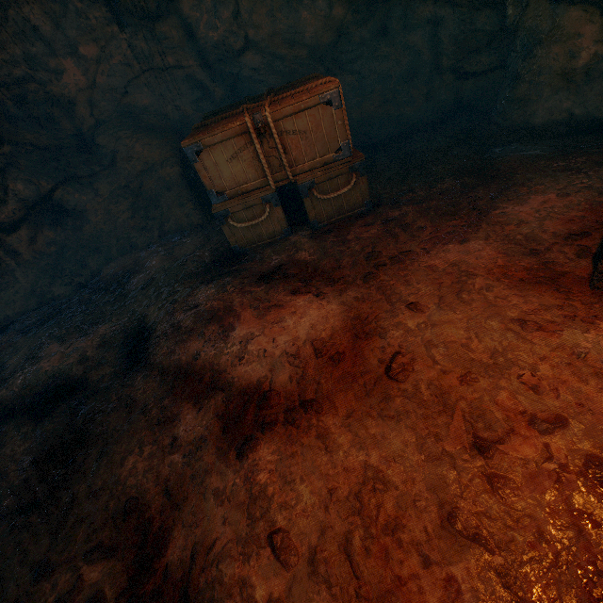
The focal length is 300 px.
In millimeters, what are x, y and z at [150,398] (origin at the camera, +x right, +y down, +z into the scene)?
(-1586, 1013, 3162)

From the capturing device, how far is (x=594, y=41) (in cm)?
405

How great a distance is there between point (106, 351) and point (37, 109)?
229 inches

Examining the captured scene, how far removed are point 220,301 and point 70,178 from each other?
5.10 meters

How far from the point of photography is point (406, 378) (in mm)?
2375

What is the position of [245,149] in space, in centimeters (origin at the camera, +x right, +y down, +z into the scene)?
(-72, -196, 389)

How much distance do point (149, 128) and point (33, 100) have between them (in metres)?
2.10

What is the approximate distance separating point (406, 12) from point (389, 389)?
23.8 ft

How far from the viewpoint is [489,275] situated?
2.95m

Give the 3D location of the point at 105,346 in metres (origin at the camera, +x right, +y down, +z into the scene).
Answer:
(-2.62, 0.60, 4.04)

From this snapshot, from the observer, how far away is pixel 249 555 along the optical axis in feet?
5.78

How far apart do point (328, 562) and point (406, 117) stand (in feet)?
24.6

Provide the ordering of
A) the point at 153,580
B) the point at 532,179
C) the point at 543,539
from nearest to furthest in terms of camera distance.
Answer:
the point at 543,539
the point at 153,580
the point at 532,179

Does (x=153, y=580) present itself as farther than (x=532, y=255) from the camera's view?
No

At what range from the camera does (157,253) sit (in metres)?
5.84

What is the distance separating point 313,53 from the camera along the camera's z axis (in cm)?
612

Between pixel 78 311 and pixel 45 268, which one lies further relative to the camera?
pixel 45 268

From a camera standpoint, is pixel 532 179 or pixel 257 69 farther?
pixel 257 69

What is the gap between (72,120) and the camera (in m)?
6.52

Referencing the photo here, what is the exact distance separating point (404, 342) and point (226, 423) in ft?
5.60

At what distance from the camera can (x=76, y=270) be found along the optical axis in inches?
244

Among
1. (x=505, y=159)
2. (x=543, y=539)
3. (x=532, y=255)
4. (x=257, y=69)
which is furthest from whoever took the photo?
(x=257, y=69)

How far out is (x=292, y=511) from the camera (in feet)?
6.23
